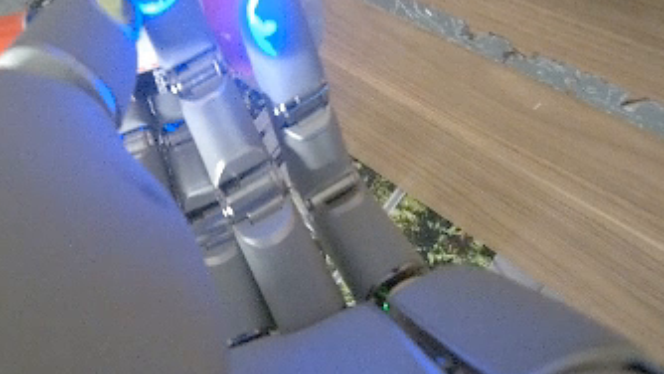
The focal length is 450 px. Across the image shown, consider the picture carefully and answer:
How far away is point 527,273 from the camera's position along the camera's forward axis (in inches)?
18.63

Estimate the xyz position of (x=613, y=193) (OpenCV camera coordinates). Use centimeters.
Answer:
(16.0, 0.6, 30.6)

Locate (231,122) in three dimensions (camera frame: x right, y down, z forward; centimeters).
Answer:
(-2.7, -1.5, 11.5)

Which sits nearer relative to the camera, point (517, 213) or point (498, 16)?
point (498, 16)

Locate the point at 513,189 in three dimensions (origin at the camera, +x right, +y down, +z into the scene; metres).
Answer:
(0.132, 0.004, 0.377)

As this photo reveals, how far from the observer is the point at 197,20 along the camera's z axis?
11.4 centimetres

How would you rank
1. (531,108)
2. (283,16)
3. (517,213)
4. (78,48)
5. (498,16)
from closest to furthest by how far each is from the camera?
1. (78,48)
2. (283,16)
3. (498,16)
4. (531,108)
5. (517,213)

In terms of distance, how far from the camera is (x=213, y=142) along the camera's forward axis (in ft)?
0.374

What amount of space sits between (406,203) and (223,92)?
1.397 ft

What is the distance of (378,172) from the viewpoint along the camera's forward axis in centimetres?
53.9

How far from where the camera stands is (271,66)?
11.8 centimetres

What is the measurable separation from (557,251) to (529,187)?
74 mm

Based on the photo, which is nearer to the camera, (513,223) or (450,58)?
(450,58)

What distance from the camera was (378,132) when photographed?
46.0cm

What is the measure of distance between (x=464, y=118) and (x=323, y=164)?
24.1 cm

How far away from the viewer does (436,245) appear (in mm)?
504

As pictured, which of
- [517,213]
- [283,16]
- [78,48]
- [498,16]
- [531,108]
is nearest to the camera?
[78,48]

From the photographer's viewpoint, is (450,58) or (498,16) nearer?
(498,16)

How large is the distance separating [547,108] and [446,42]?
0.216ft

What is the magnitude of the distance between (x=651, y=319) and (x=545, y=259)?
7.6 centimetres

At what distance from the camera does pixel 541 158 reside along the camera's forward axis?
0.323 m

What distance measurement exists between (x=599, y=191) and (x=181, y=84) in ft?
0.926

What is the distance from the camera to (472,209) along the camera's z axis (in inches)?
17.67
